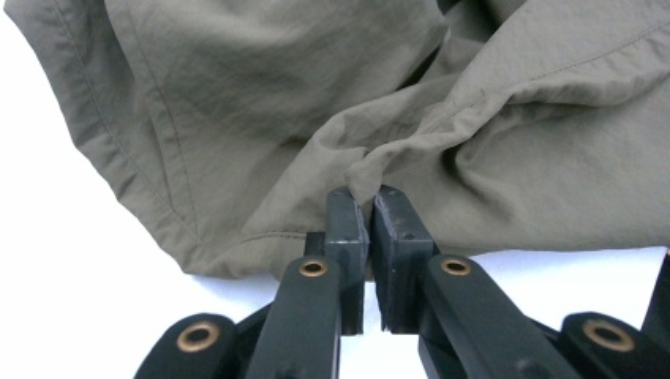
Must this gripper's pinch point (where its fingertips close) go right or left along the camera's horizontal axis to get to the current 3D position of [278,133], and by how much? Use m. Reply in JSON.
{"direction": "left", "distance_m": 0.031}

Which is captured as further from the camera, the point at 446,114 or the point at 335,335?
the point at 446,114

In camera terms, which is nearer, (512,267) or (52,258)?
(52,258)

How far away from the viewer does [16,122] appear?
14.4 centimetres

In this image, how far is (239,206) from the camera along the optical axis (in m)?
0.12

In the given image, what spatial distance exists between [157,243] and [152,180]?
0.02 metres

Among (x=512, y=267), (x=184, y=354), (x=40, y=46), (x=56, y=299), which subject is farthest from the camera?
(x=512, y=267)

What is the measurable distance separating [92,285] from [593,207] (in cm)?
20.3

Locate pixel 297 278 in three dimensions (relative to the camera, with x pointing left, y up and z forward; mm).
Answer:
(7, -18, 68)

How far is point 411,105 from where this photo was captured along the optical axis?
12.8 centimetres

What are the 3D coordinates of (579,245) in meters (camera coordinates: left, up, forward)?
(-0.106, -0.024, 0.147)

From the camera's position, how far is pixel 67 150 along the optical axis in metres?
0.14

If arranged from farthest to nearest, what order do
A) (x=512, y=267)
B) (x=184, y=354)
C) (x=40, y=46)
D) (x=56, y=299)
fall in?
(x=512, y=267) → (x=56, y=299) → (x=40, y=46) → (x=184, y=354)

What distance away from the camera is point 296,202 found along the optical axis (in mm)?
111

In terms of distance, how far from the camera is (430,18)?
4.90 inches

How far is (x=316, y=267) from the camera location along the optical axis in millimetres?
73

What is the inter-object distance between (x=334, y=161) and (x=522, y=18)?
0.352 ft

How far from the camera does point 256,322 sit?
0.07 meters

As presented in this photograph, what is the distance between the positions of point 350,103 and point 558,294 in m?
0.13

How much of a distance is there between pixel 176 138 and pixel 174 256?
4.1cm

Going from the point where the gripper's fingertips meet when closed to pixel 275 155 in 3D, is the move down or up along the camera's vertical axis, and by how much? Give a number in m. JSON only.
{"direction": "up", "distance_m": 0.021}

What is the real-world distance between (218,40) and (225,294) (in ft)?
0.27

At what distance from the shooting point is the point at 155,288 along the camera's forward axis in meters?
0.13

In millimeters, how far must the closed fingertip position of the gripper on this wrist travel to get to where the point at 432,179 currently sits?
36

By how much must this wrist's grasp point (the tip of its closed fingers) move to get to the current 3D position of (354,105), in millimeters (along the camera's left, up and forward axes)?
(2, 41, 20)

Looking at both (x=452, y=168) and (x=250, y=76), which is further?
(x=452, y=168)

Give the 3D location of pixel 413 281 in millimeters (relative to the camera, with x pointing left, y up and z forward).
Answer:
(-18, -21, 78)
